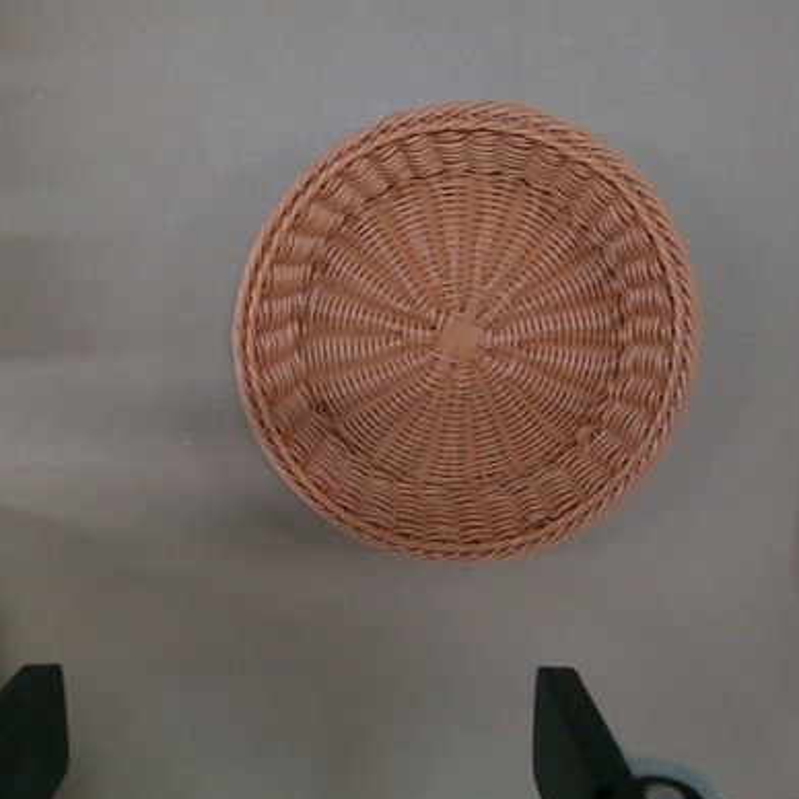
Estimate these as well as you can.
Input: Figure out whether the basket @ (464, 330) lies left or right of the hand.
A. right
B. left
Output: A
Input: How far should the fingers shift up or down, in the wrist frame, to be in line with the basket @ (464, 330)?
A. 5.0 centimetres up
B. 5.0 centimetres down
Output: A
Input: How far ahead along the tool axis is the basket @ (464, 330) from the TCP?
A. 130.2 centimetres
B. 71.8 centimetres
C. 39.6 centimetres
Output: C
